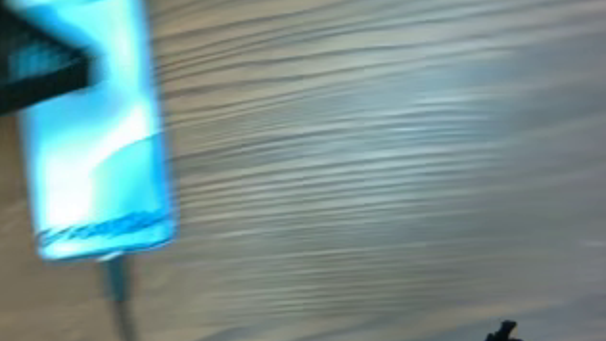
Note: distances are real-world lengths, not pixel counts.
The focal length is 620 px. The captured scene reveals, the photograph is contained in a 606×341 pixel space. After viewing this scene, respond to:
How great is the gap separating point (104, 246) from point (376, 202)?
0.467ft

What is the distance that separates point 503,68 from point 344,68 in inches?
2.74

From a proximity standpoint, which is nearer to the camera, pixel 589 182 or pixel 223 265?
pixel 589 182

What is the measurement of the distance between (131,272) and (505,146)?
193mm

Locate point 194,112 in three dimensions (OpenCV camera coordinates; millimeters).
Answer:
(-57, -31, 322)

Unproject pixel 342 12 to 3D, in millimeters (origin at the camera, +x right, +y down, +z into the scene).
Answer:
(18, -77, 312)

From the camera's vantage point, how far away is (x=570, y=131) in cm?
29.7

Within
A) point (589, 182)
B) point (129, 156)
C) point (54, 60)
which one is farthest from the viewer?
point (129, 156)

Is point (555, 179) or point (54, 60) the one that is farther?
point (555, 179)

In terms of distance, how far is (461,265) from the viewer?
303mm

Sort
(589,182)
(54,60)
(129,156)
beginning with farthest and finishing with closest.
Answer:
1. (129,156)
2. (589,182)
3. (54,60)

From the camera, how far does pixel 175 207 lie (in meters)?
0.322

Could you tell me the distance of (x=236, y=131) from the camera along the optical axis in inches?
12.55

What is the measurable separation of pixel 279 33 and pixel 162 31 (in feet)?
0.208

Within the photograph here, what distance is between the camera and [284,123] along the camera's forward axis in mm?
315

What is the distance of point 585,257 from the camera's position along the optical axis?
29.6 cm

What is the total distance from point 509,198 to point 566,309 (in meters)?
0.052

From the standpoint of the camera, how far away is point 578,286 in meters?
0.296

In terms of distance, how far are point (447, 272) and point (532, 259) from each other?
0.116 feet

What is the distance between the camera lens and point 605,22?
296mm

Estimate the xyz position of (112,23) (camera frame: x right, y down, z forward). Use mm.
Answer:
(-102, -79, 319)

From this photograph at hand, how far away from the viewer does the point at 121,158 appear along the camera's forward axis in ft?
1.046

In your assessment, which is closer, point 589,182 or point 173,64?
point 589,182
